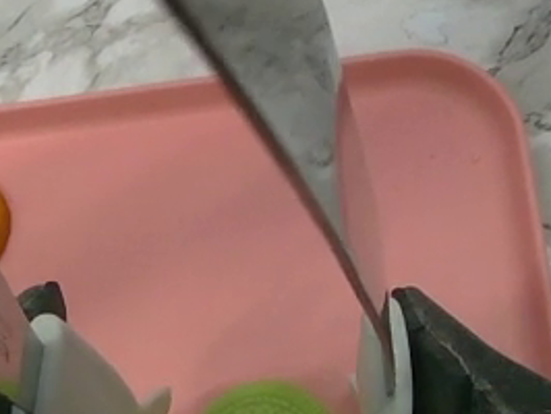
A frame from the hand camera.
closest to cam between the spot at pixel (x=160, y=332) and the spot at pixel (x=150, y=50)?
The spot at pixel (x=160, y=332)
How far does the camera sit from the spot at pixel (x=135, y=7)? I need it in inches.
~11.8 inches
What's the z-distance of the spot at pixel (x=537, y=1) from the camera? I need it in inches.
~10.7 inches
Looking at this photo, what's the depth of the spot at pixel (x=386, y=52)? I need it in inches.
~10.3 inches
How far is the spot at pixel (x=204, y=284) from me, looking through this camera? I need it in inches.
~10.1 inches
